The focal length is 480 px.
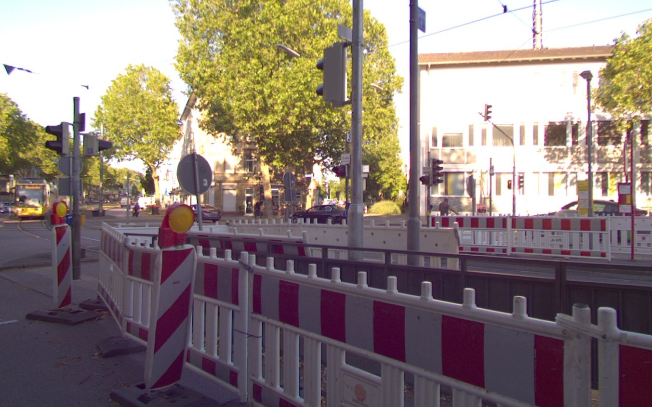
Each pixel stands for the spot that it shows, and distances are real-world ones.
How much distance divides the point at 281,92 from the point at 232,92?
4440mm

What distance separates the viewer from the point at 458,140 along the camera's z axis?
4043 cm

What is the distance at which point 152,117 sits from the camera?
5618cm

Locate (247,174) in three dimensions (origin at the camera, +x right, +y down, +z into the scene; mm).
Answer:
(-8647, -3118, 52632)

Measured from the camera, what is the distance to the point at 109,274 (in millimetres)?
9442

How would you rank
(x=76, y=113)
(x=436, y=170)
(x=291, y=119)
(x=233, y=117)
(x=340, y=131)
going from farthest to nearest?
(x=340, y=131) → (x=233, y=117) → (x=291, y=119) → (x=436, y=170) → (x=76, y=113)

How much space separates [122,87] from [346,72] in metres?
63.5

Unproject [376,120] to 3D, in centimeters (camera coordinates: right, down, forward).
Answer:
(482, -775, 4625)

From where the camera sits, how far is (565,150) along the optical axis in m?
36.6

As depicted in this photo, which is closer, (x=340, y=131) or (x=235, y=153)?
(x=340, y=131)

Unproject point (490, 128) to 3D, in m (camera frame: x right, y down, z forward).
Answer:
(12.70, -5.65, 37.37)

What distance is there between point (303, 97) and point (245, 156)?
19085 millimetres

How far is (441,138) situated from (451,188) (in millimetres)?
3898

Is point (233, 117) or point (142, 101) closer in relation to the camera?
point (233, 117)

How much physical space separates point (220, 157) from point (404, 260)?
49.1m

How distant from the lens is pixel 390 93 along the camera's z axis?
4500 centimetres

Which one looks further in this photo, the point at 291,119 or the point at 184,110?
the point at 184,110

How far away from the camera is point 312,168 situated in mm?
49891

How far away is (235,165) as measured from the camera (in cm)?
5298

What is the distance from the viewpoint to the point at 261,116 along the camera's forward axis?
3499cm

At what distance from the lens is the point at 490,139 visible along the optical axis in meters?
37.4

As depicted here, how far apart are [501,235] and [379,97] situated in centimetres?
3877

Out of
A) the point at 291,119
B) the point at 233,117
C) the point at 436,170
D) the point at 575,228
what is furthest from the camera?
the point at 233,117
